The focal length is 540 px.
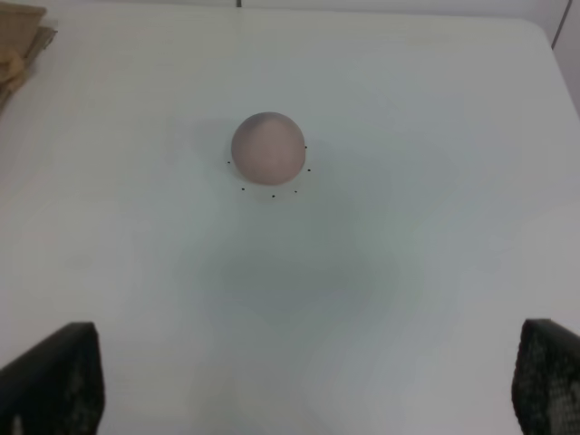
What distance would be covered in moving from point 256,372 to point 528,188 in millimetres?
300

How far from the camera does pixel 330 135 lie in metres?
0.545

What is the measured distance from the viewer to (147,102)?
57.6 cm

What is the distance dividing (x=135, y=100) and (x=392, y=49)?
30.0cm

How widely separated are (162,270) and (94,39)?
1.174 ft

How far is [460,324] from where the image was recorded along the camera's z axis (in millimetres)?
408

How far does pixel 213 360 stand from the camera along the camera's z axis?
38.8cm

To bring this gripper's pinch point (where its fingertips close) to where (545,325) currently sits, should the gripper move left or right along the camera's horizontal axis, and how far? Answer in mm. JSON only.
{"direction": "right", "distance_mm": 48}

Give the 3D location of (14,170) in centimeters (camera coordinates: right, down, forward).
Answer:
(-25.2, -4.6, 50.9)

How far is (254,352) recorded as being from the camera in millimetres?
392

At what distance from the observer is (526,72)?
0.615 meters

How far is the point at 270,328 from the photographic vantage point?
1.326 feet

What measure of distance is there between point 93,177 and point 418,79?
357mm

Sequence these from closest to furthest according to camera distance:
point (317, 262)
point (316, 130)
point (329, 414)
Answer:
1. point (329, 414)
2. point (317, 262)
3. point (316, 130)

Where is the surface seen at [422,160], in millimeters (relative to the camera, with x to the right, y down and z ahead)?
(128, -57, 522)

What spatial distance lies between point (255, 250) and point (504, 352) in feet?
0.665

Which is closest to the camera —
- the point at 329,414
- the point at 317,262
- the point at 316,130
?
the point at 329,414

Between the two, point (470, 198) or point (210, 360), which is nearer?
point (210, 360)

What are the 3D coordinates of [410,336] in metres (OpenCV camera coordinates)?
(0.089, 0.085, 0.402)

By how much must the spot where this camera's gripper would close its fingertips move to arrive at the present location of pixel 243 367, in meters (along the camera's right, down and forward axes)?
(-0.036, 0.072, 0.265)

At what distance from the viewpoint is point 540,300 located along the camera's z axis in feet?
1.385

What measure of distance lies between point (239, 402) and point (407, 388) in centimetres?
11.5

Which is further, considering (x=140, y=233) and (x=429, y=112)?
(x=429, y=112)

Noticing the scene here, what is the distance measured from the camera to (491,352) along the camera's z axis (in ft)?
1.292

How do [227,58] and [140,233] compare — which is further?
[227,58]

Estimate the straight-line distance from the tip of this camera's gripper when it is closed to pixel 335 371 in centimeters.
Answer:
27.5

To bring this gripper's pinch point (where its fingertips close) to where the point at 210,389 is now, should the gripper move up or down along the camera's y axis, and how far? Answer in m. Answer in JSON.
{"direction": "down", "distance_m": 0.084}
